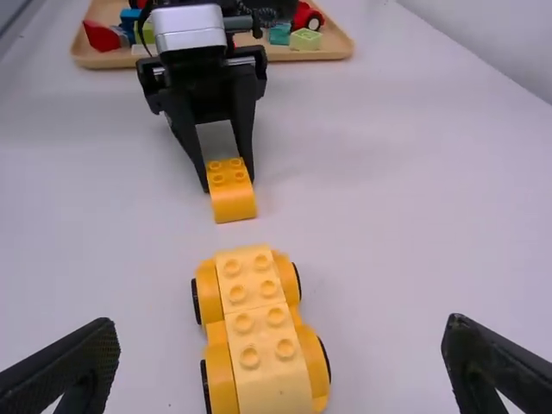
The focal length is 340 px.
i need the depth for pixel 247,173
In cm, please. The range from the camera to pixel 247,173 is 26.2 cm.
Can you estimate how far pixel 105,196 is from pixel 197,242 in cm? The vector from pixel 197,242 to pixel 105,196 has a length of 9.1 cm.
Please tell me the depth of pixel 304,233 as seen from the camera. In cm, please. From the viewpoint of this photo, pixel 304,233 is 25.3 cm away.
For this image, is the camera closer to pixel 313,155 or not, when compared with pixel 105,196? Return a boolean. false
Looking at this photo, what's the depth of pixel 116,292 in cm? The distance from the camera to pixel 116,292 is 21.2 cm.
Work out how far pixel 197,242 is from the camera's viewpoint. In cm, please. Measured from the camera, pixel 197,242 is 24.2 cm away.
